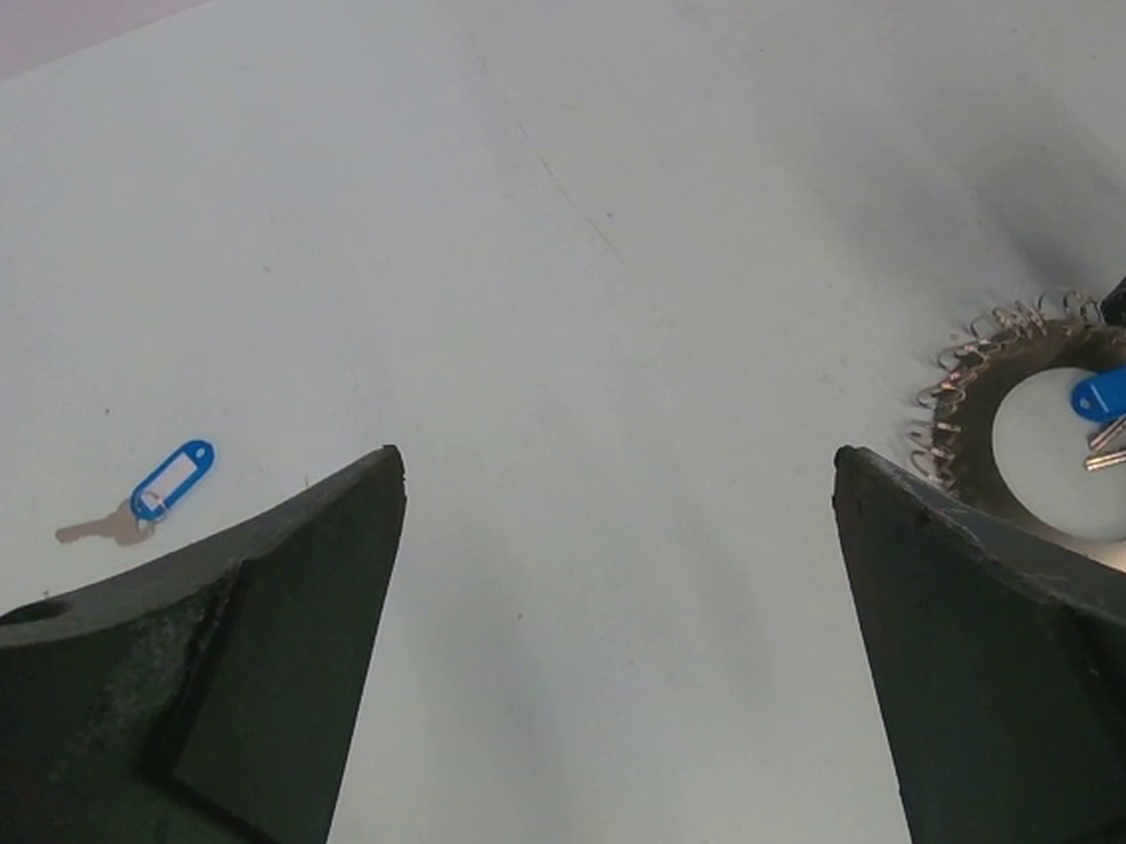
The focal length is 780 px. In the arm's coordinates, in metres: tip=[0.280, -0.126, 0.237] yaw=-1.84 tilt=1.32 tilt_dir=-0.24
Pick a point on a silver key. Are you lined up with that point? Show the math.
Silver key: pixel (122, 527)
Where the gripper would land if it went straight down: (667, 624)
Offset right in the image: about -0.280 m
Offset up in the image: about 0.050 m
Image right, in the arm's axes = (cos(yaw), sin(yaw)) = (cos(-1.84), sin(-1.84)) = (-0.266, -0.964)
Image up, in the arm's axes = (-sin(yaw), cos(yaw)) = (0.964, -0.266)
Move = offset right * image right + offset up * image up = -0.280 * (-0.266, -0.964) + 0.050 * (0.964, -0.266) = (0.123, 0.257) m
Target = tip + move = (0.280, -0.126) + (0.123, 0.257) = (0.403, 0.131) m
Length of the move = sqrt(0.123^2 + 0.257^2) = 0.285 m
Lined up (within 0.02 m)? 0.285 >= 0.02, so no
